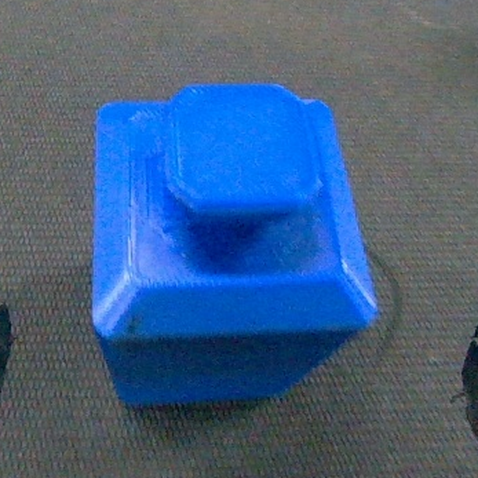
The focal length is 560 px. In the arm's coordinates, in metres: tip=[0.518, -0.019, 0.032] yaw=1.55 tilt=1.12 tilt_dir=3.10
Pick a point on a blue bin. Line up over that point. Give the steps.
Blue bin: at (232, 281)
Going straight down, the gripper lands at: (239, 338)
Gap right in the picture ≈ -0.002 m
Gap up in the picture ≈ 0.003 m
Picture right, in the arm's axes = (cos(yaw), sin(yaw)) = (cos(1.55), sin(1.55)) = (0.021, 1.000)
Picture up, in the arm's axes = (-sin(yaw), cos(yaw)) = (-1.000, 0.021)
Move = gap right × picture right + gap up × picture up = -0.002 × (0.021, 1.000) + 0.003 × (-1.000, 0.021) = (-0.003, -0.002) m
Target = tip + move = (0.518, -0.019) + (-0.003, -0.002) = (0.515, -0.021) m
Length of the move = √((-0.003)² + (-0.002)²) = 0.004 m
Lined up before the move (within 0.02 m)? 0.004 < 0.02, so yes
